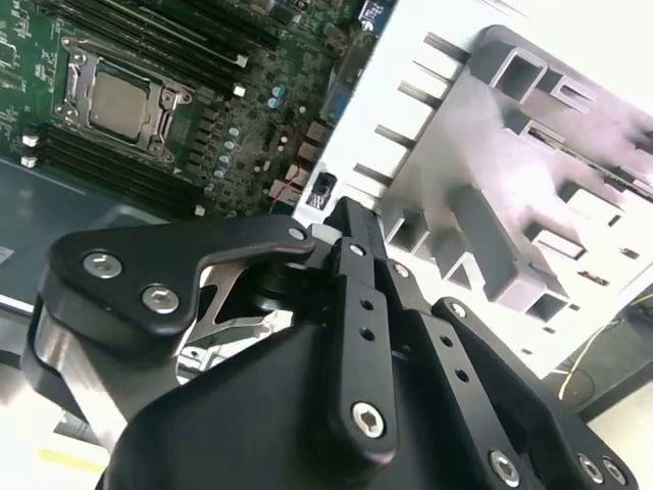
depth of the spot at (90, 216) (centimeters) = 34.8
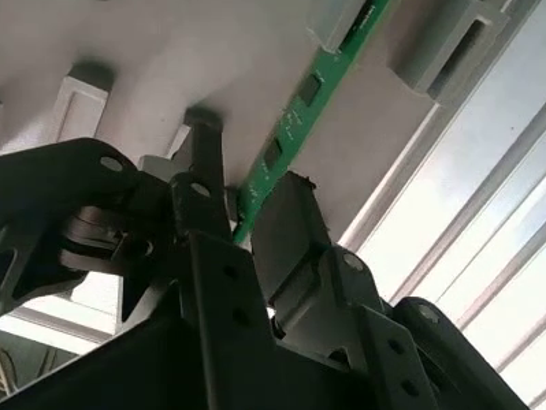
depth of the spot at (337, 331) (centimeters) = 10.7
